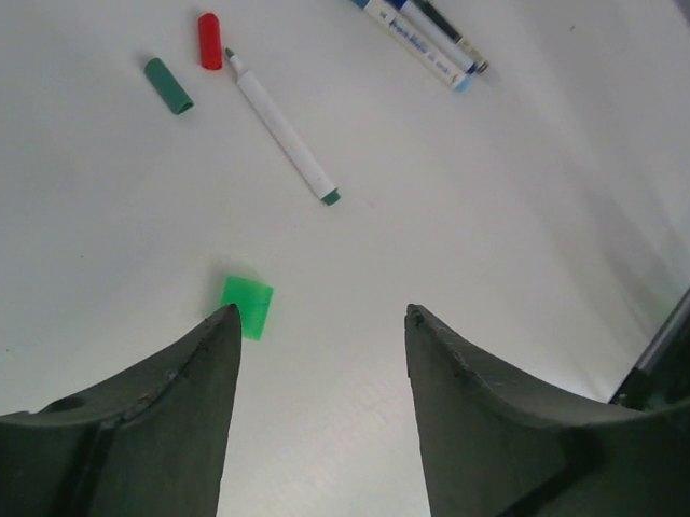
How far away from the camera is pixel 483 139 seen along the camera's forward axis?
35.0cm

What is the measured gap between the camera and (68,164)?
23.3 cm

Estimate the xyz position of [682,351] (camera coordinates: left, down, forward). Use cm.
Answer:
(-28.1, 7.8, 39.3)

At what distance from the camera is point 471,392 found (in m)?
0.082

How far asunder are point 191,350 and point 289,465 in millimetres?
180

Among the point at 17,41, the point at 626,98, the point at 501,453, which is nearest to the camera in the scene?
the point at 501,453

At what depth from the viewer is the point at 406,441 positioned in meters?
0.286

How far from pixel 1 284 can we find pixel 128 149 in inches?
3.61

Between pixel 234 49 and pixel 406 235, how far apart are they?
159 mm

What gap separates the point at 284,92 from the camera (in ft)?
0.948

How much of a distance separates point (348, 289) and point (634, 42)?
1.268ft

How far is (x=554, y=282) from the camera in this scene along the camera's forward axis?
356mm

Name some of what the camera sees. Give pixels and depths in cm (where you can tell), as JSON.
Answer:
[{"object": "bright green cap", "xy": [247, 306]}, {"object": "white pen", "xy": [284, 129], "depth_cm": 27.7}]

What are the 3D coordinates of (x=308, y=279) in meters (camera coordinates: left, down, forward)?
(0.022, 0.013, 0.277)

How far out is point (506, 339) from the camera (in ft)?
1.082

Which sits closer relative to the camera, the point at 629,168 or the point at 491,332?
the point at 491,332

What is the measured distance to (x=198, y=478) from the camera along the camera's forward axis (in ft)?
0.323

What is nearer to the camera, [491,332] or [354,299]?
[354,299]
